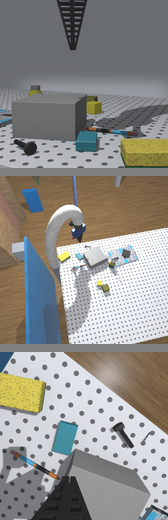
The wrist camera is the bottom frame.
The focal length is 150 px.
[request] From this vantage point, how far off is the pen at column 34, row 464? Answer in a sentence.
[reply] The pen at column 34, row 464 sits 345 mm from the camera.
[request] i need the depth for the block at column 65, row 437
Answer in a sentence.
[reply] The camera sees the block at column 65, row 437 at a depth of 314 mm.
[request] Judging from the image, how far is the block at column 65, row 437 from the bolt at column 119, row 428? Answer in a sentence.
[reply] Going straight from the block at column 65, row 437 to the bolt at column 119, row 428 covers 114 mm.
